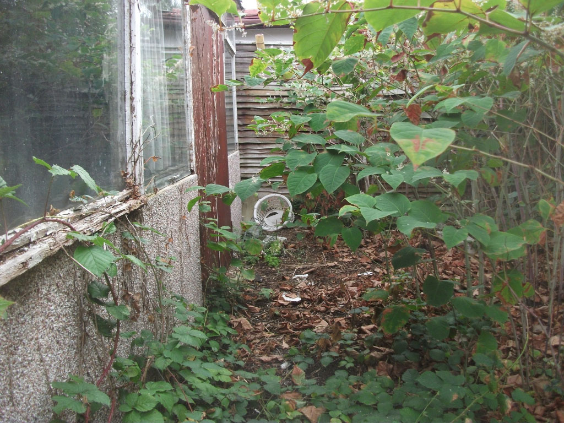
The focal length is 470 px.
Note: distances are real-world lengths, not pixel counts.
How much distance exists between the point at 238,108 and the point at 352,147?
5.78 meters

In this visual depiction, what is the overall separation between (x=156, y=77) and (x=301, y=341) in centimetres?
201

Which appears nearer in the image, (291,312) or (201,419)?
(201,419)

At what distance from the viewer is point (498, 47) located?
70.0 inches

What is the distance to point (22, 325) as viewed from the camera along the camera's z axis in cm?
132

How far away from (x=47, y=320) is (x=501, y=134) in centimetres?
237

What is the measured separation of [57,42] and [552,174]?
7.52 feet

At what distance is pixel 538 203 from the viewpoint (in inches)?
75.9

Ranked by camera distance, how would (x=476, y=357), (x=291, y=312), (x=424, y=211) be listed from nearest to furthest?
(x=424, y=211) → (x=476, y=357) → (x=291, y=312)

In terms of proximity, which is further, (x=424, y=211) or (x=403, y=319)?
(x=403, y=319)

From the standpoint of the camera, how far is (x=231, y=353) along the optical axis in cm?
311

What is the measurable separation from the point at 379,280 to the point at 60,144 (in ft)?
11.3

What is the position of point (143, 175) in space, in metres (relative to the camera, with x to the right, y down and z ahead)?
(-0.71, -0.19, 2.41)

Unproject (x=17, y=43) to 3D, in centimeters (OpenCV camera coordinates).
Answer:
(-75, -48, 134)

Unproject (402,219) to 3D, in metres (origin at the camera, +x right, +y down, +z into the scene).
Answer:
(0.47, 0.03, 1.81)

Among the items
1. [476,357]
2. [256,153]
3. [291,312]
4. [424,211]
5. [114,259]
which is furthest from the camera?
[256,153]

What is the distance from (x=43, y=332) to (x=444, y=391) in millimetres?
1674

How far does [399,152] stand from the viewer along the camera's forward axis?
2617 mm

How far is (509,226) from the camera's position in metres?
2.62

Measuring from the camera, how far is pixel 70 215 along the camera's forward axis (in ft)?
5.45

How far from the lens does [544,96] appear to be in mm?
2307

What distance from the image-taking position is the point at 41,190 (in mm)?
1502

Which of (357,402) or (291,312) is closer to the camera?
(357,402)
